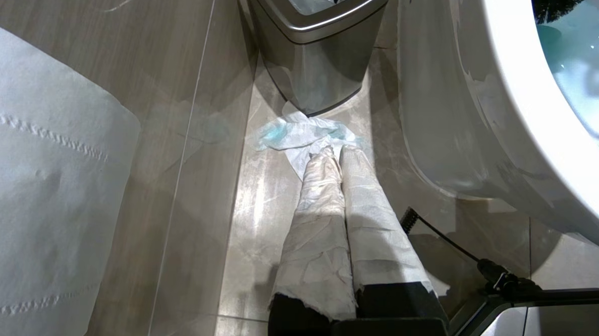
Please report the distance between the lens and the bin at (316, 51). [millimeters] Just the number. 492
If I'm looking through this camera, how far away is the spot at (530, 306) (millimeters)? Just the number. 403
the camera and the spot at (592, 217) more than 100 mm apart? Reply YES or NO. YES
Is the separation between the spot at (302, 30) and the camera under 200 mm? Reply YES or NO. NO
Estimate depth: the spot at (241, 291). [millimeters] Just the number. 628
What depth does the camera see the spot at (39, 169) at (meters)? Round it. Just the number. 0.10
